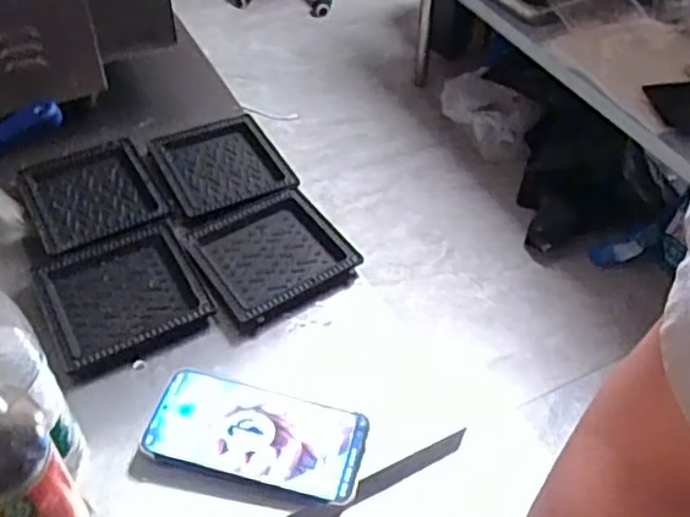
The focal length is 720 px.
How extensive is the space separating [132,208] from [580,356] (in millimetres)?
1421

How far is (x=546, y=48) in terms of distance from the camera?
6.346 ft

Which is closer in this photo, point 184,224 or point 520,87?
point 184,224

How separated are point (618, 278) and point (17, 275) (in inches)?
66.04

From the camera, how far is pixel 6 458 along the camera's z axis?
38.9 cm

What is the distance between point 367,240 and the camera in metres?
2.143

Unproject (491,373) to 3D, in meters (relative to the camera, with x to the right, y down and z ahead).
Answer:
(0.380, 0.298, 1.879)

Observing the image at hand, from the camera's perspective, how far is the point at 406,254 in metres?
2.163

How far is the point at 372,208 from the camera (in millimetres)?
2229

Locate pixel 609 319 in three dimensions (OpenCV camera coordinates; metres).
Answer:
(0.710, 0.164, 1.928)

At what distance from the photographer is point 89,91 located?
873mm

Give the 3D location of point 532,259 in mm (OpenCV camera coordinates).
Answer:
(540, 3, 2065)

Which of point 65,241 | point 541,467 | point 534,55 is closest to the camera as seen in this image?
point 65,241

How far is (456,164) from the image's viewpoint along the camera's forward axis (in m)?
2.398

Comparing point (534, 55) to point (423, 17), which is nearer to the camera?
point (534, 55)

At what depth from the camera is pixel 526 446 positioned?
1.770m

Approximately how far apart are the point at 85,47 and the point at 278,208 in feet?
1.056

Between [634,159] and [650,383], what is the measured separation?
198.5cm

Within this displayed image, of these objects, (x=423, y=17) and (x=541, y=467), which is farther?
(x=423, y=17)

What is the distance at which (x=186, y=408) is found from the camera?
587 mm

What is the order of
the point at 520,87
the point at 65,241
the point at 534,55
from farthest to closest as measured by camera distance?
the point at 520,87
the point at 534,55
the point at 65,241

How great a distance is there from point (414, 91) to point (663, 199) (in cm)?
108.7

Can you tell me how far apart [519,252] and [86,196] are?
5.254ft
